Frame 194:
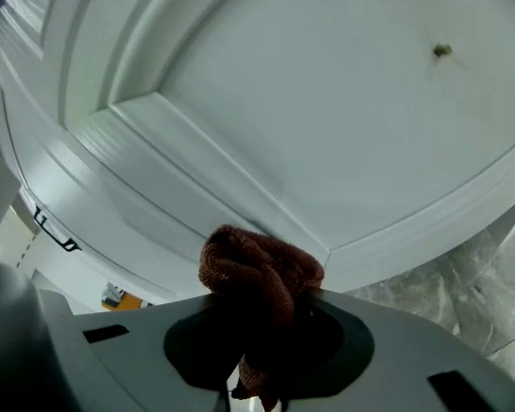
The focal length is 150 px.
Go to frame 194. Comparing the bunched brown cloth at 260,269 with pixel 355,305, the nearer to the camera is pixel 355,305.
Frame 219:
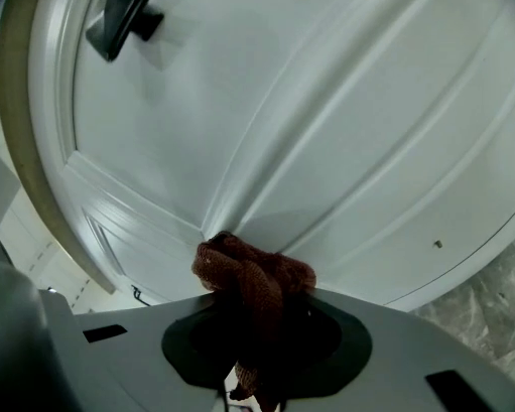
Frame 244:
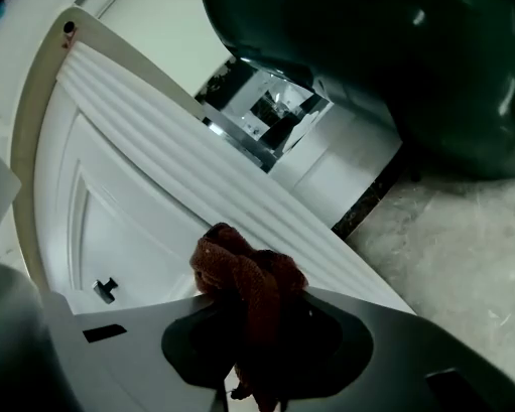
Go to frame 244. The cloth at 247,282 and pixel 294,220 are two inches apart.
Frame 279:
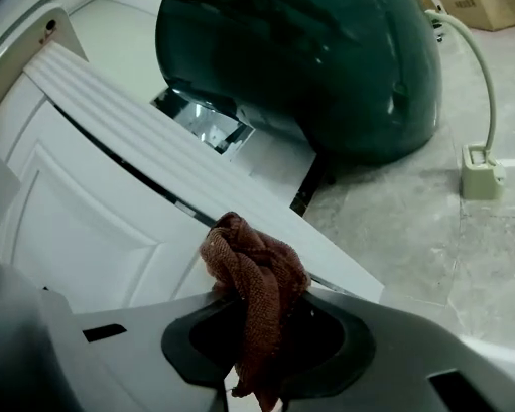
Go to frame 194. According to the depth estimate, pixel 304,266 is three inches from the camera.
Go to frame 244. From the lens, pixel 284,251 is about four inches away.
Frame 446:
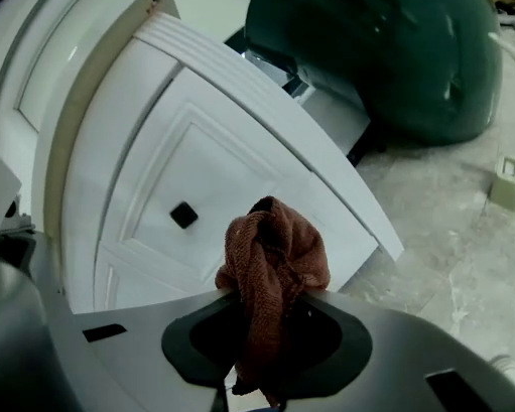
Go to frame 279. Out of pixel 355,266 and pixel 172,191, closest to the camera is pixel 172,191.
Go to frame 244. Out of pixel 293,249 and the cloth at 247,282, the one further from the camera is pixel 293,249.
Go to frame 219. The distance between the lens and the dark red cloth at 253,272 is three inches.
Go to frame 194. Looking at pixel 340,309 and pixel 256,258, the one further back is pixel 256,258.
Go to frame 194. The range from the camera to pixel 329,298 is three inches.
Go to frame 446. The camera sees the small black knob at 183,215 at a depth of eight inches.
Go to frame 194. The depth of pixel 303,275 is three inches.
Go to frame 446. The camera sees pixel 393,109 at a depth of thirteen inches.
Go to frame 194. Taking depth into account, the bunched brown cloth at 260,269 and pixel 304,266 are one inch apart.
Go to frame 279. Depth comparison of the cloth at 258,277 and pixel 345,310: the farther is the cloth at 258,277.
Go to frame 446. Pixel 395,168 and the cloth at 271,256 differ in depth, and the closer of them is the cloth at 271,256.
